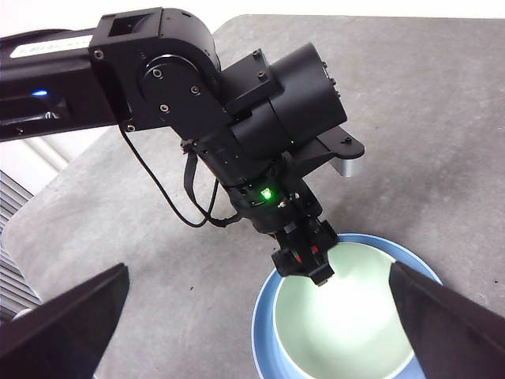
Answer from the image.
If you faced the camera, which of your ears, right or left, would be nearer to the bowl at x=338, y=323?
Left
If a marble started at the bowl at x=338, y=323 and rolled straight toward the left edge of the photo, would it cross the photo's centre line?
Yes
